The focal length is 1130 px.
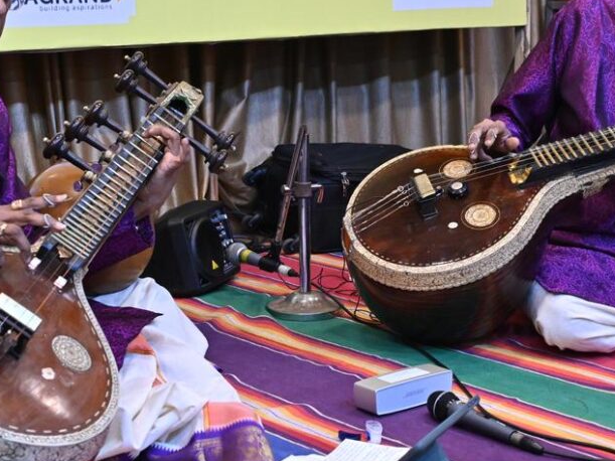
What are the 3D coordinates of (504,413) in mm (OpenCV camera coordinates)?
(450, 417, 2585)

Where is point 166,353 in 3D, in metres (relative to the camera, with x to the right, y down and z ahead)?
(-0.31, 0.27, 2.50)

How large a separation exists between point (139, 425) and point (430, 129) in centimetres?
306

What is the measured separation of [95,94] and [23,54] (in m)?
0.31

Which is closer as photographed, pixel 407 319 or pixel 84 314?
pixel 84 314

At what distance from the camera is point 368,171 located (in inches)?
160

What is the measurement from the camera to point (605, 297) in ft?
9.49

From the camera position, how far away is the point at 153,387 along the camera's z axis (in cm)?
230

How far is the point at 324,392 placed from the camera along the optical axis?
9.00ft

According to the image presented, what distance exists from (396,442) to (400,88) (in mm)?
2717

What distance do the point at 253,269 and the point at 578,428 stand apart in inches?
67.3

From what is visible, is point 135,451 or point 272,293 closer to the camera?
point 135,451

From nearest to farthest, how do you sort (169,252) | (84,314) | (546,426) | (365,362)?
(84,314)
(546,426)
(365,362)
(169,252)

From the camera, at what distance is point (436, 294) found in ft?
9.09

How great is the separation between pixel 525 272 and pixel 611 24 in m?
0.74

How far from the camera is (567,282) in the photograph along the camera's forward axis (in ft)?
9.51

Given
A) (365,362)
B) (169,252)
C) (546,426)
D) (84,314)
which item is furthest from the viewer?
(169,252)

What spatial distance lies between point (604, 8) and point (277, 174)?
1482 mm

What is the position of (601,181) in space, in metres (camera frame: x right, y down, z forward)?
(0.74, -0.12, 2.82)

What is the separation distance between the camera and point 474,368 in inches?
113

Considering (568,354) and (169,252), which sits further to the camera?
(169,252)

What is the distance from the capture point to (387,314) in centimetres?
295

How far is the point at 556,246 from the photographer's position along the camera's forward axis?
3.08 metres
